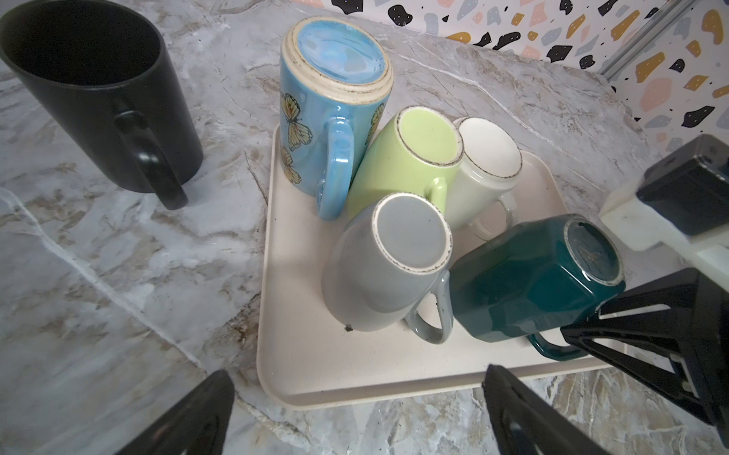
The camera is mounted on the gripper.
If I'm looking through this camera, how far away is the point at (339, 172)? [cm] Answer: 17.5 cm
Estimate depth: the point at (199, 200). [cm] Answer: 23.0 cm
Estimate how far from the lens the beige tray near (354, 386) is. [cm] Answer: 20.1 cm
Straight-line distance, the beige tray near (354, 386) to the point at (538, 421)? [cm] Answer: 15.7 cm
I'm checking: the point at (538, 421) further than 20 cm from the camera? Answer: No
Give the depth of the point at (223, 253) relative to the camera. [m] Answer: 0.217 m
